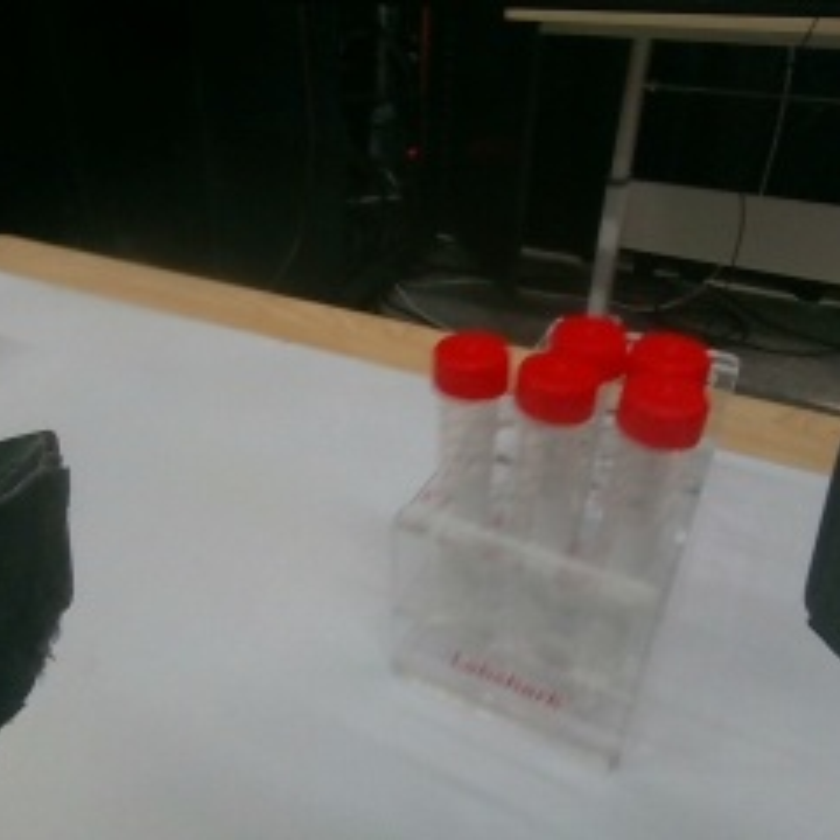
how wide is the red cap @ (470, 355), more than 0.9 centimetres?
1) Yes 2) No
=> 1) Yes
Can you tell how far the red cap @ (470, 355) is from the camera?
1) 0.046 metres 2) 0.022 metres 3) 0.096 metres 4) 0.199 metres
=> 4) 0.199 metres
